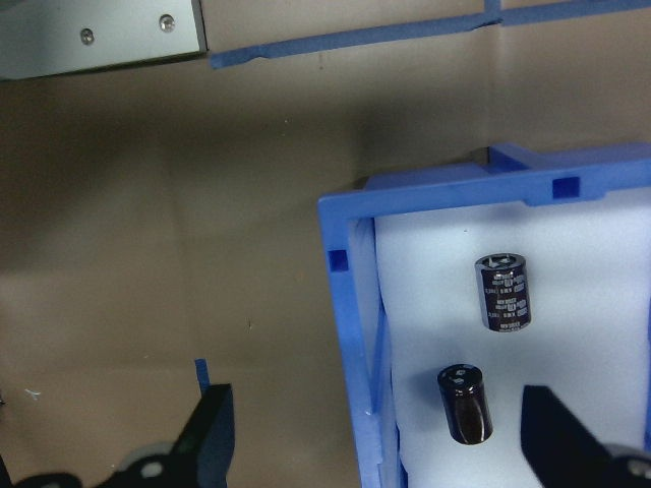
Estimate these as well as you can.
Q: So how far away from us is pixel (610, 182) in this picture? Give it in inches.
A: roughly 7.2 in
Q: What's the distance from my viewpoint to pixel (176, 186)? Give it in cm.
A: roughly 35.8 cm
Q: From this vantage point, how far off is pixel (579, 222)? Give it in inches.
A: roughly 11.6 in
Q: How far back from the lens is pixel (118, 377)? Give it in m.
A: roughly 0.416 m
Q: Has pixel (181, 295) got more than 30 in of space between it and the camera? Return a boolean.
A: false
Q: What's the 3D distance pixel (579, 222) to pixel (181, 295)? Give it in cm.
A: roughly 29.6 cm
